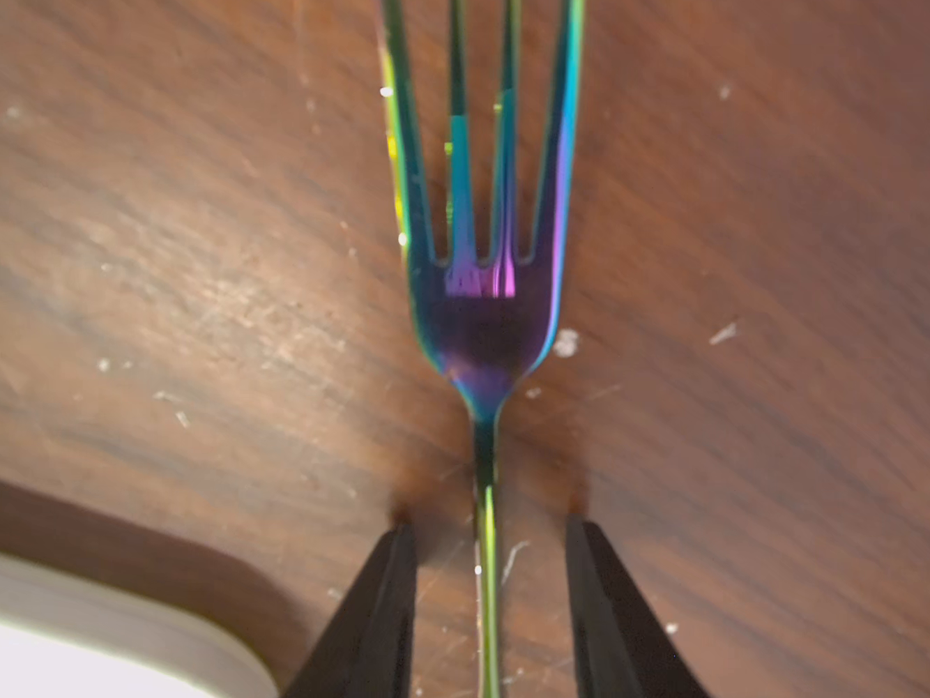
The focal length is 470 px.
[request] In the image from the wrist camera, what shift lines the gripper up on the fork at column 483, row 328, in mm?
[reply] Right 1 mm, up 48 mm
[request] What's the distance to the fork at column 483, row 328 from the camera position, in mm?
[reply] Around 76 mm
